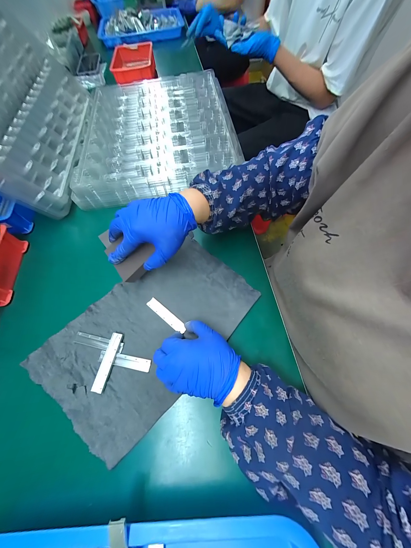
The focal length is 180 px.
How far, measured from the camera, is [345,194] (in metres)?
0.189

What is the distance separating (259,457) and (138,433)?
15.6cm

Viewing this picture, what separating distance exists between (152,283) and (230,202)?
19.2 cm

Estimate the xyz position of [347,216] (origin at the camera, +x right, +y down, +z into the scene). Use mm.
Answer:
(150, -61, 192)

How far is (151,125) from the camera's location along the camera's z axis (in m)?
0.483

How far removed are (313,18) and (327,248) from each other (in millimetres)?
834

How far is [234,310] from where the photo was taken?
0.304 metres

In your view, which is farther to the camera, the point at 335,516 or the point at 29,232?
the point at 29,232

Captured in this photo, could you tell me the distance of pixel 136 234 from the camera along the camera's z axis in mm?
245

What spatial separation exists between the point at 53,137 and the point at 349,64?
2.702 ft

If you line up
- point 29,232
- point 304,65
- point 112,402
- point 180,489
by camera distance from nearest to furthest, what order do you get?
point 180,489, point 112,402, point 29,232, point 304,65

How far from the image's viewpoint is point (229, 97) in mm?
865

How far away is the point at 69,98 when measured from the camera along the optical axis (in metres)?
0.485

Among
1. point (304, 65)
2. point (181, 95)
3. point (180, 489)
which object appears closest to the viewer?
point (180, 489)

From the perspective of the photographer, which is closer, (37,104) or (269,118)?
(37,104)

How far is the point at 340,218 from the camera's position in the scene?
0.197 m

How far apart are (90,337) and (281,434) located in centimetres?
29.6

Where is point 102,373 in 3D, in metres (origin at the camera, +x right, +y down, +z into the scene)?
(-0.154, 0.150, 0.272)

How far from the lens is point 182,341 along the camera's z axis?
0.241m

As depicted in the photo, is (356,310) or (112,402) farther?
(112,402)

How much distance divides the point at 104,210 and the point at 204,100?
0.417 meters

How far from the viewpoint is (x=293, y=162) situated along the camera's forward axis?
0.253 metres

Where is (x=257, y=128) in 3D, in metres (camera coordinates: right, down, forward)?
(0.203, -0.564, 0.702)
